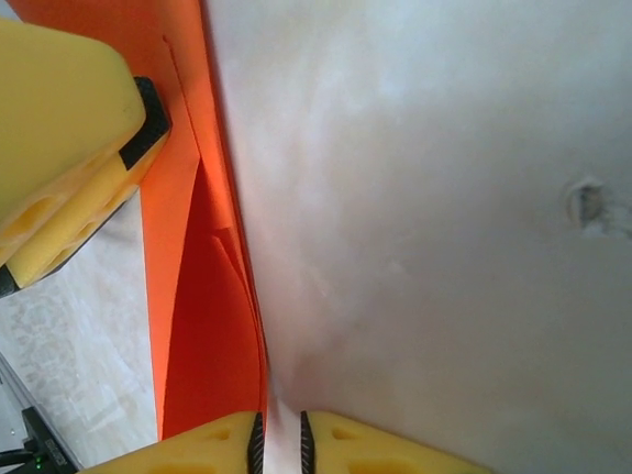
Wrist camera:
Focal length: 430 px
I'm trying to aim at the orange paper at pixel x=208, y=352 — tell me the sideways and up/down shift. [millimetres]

left 19, then up 5

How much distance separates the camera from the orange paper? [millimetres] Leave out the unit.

111

